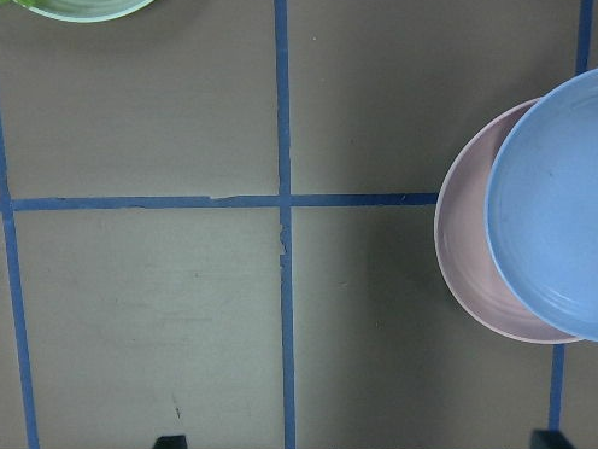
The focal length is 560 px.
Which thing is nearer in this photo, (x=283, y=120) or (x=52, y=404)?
(x=283, y=120)

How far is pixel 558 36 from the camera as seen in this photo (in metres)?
0.450

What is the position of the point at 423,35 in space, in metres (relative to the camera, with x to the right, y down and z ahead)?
(0.101, -0.152, 0.454)

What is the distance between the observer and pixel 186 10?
460mm

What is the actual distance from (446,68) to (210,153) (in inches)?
8.16

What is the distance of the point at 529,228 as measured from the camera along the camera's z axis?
46.6 cm

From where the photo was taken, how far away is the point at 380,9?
453 millimetres

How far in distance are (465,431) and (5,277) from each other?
0.438 metres

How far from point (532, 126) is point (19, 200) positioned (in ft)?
1.418

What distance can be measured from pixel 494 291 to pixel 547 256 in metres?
0.053

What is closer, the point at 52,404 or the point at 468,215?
the point at 468,215

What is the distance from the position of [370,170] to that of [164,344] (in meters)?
0.240

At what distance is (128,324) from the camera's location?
50.3 cm

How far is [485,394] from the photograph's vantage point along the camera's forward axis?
49.7 cm

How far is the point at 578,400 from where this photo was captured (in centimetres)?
49.4

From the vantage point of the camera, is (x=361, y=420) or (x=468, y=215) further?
(x=361, y=420)

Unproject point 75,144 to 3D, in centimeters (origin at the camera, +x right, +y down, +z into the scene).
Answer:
(-18.9, -6.8, 48.1)

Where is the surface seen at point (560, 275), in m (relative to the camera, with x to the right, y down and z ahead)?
(0.222, 0.044, 0.470)

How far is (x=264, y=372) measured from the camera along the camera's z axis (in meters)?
0.504

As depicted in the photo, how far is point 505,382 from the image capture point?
495 millimetres

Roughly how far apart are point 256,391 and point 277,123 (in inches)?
9.47
